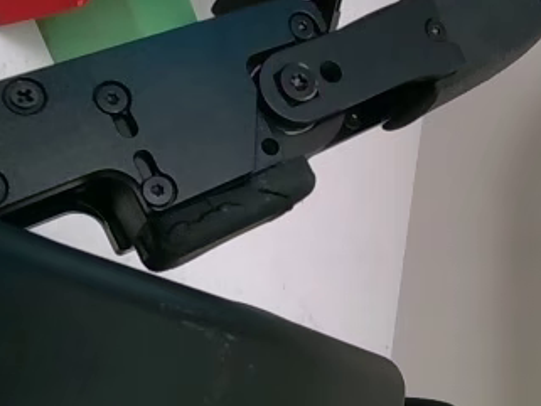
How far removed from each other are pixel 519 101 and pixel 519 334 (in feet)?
1.116

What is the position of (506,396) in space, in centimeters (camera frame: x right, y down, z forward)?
(23.6, 19.5, 64.2)

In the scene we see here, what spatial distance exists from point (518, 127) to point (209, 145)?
0.826 m

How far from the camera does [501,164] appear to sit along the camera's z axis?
81.2cm

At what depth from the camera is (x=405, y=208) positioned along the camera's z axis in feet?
2.675

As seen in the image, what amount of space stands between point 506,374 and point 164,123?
0.652 m

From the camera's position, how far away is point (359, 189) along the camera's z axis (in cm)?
67.2

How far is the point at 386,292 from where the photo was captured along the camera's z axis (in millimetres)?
732

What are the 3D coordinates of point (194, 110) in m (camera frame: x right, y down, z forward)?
(-0.009, -0.012, 0.086)

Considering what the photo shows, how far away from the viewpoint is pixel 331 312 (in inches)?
23.33

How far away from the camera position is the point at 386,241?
0.740 metres

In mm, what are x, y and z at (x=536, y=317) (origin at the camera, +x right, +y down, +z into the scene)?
(282, 122, 675)

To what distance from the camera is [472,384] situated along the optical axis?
2.182 ft

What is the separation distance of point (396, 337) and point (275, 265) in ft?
0.953

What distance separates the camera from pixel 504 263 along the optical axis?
0.728m

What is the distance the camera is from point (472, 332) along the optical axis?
2.291 feet
